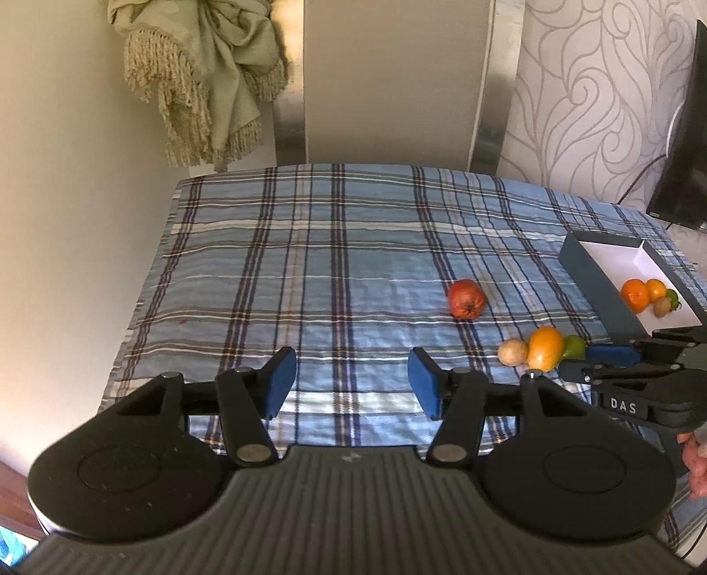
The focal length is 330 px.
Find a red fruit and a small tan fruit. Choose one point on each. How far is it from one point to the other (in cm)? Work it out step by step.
Red fruit: at (467, 300), depth ≈ 26.4 cm
Small tan fruit: at (514, 350), depth ≈ 23.0 cm
Gap in the image plane ≈ 4.7 cm
Depth gap = 26.4 - 23.0 = 3.4 cm
Total distance = √(gap in the image plane² + depth gap²) = √(4.7² + 3.4²) = 5.8 cm
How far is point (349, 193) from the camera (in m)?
0.40
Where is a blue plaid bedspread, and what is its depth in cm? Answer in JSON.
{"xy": [337, 264], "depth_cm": 32.3}
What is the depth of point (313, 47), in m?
0.41
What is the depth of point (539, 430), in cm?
6.2
